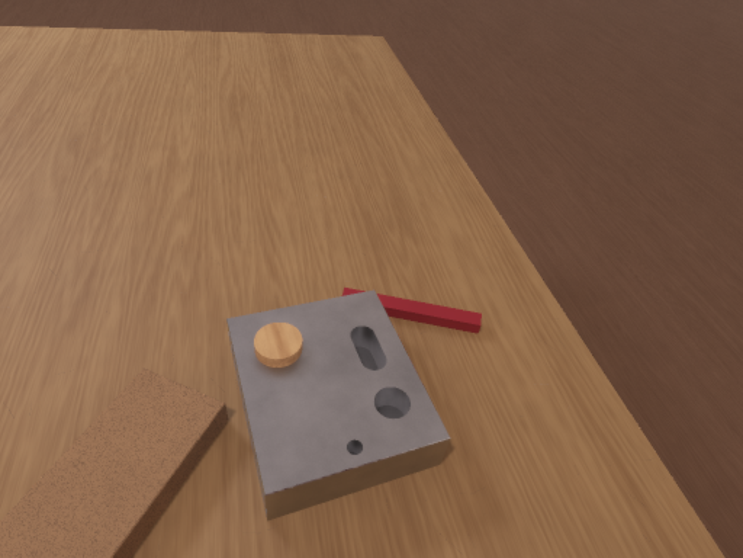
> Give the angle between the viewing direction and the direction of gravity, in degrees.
roughly 47 degrees
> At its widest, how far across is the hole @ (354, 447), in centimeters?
roughly 1.1 cm
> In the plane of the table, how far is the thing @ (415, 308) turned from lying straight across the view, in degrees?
roughly 10 degrees
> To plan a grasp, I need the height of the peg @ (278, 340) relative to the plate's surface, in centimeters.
roughly 1.0 cm
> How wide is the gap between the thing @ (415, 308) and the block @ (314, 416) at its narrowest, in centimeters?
roughly 0.8 cm
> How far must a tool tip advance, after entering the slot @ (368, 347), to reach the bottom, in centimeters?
roughly 2.7 cm
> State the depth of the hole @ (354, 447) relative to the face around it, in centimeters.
roughly 1.7 cm
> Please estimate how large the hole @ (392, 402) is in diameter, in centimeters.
roughly 2.7 cm
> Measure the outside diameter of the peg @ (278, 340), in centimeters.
roughly 3.7 cm
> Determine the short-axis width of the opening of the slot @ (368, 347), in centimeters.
roughly 2.1 cm
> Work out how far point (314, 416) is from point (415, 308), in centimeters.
roughly 16.5 cm
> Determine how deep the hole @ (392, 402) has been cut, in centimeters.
roughly 2.5 cm
